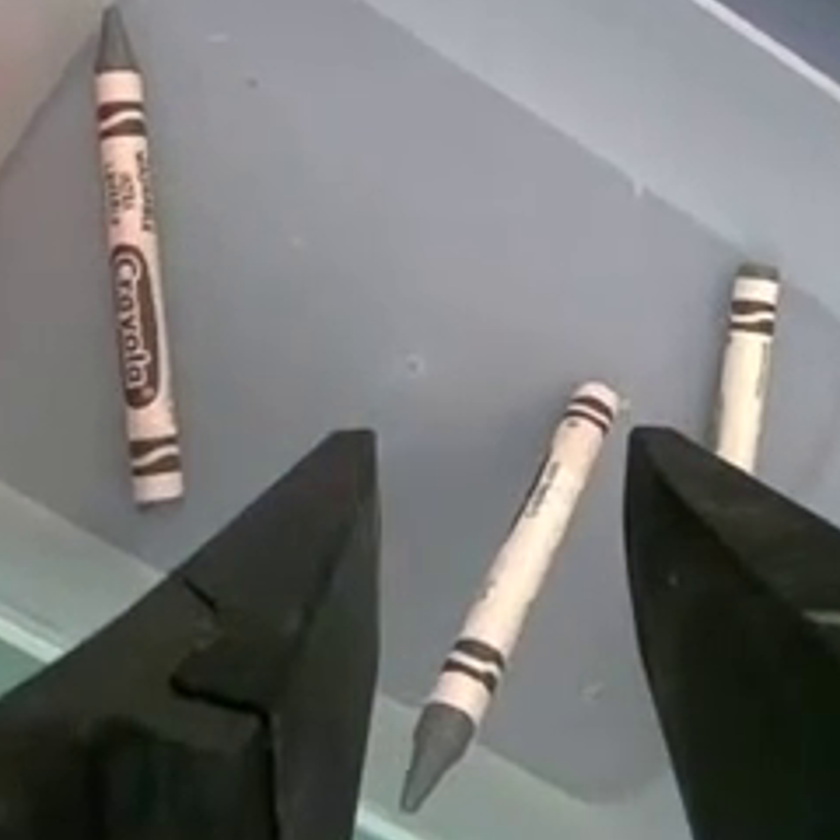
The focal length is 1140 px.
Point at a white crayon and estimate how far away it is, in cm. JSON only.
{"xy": [117, 85], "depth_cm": 20.1}
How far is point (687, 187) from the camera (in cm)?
22.1
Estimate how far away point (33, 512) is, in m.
0.200
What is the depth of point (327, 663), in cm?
7.2
